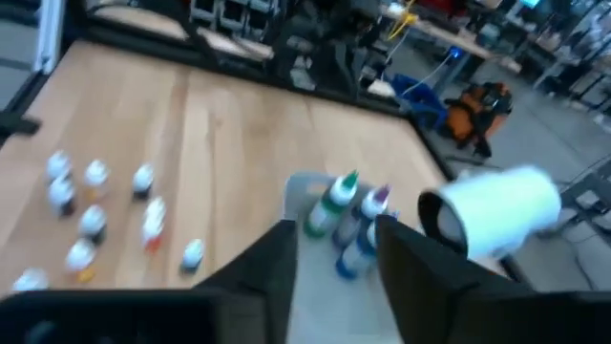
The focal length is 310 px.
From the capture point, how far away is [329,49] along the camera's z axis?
1.368ft

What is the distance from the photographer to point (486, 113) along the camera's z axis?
2619 mm

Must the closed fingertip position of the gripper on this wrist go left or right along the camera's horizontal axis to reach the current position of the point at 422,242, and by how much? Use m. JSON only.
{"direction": "right", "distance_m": 0.020}

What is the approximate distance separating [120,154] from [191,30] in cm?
27.6

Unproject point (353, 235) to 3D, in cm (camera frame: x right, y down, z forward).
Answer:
(5.9, 7.9, 39.5)

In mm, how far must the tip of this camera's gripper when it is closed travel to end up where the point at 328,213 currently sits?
275

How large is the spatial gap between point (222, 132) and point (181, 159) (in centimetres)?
9.2

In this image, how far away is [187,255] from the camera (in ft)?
1.005

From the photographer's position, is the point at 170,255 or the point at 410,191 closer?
the point at 170,255

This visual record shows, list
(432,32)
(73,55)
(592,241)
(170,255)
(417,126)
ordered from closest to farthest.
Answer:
(170,255)
(73,55)
(417,126)
(432,32)
(592,241)

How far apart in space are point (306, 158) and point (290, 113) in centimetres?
12.3

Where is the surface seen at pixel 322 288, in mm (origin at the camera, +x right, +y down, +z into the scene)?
(18, 138, 374)

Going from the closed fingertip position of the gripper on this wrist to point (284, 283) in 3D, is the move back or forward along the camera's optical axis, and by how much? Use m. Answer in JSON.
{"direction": "back", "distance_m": 0.031}

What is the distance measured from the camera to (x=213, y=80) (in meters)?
0.588

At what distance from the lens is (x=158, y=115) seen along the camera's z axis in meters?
0.472

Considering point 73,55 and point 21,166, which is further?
point 73,55

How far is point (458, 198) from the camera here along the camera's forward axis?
0.386 m

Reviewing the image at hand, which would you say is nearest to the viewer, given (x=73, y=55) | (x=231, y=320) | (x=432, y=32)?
(x=231, y=320)

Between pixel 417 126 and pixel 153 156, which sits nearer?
pixel 153 156

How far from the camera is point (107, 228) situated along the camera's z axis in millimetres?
326

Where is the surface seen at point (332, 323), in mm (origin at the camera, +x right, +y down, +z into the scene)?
(29, 169, 349)

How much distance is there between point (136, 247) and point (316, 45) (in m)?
0.334

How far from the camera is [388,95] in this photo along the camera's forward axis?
817 mm

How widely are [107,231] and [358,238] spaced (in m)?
0.273

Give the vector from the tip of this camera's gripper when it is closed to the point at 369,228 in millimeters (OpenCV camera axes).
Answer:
(60, 43, 240)

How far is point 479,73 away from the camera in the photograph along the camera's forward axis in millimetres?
3551

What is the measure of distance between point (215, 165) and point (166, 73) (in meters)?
0.229
